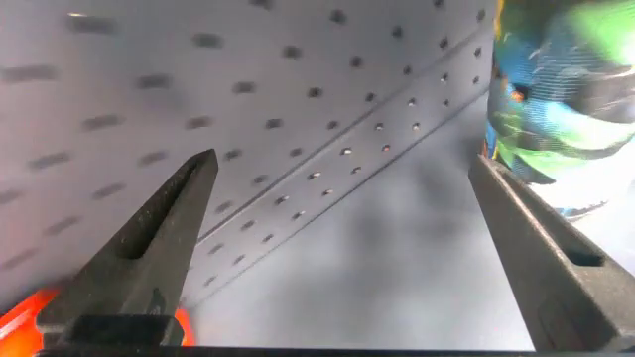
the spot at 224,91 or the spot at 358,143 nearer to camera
the spot at 224,91
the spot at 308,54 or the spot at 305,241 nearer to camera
the spot at 308,54
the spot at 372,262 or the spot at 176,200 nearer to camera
the spot at 176,200
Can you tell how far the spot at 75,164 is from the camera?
12.7 cm
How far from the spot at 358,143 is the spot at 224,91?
9.2 cm
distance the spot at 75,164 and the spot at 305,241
13.9 cm
